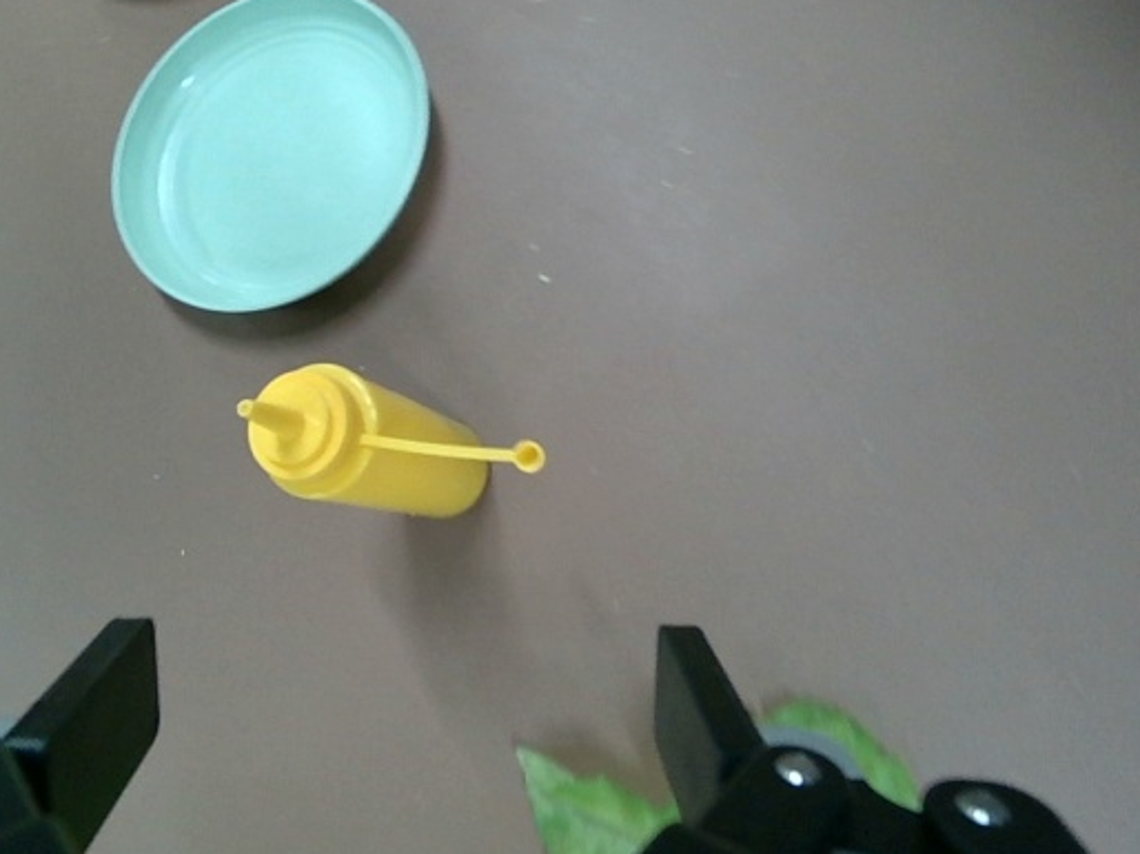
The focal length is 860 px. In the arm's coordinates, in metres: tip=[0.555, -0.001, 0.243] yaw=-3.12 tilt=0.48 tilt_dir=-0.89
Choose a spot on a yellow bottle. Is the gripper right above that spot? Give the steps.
Yellow bottle: at (336, 438)
Spot straight below the gripper: (608, 595)
Offset right in the picture ~ -0.064 m
Offset up in the picture ~ 0.055 m
Picture right, in the arm's axes = (cos(yaw), sin(yaw)) = (cos(-3.12), sin(-3.12)) = (-1.000, -0.022)
Picture up, in the arm's axes = (-sin(yaw), cos(yaw)) = (0.022, -1.000)
Move = offset right * picture right + offset up * picture up = -0.064 * (-1.000, -0.022) + 0.055 * (0.022, -1.000) = (0.065, -0.054) m
Target = tip + move = (0.555, -0.001) + (0.065, -0.054) = (0.620, -0.055) m
Length of the move = sqrt(0.065**2 + (-0.054)**2) = 0.085 m
Lined up (within 0.02 m)? 0.085 >= 0.02, so no
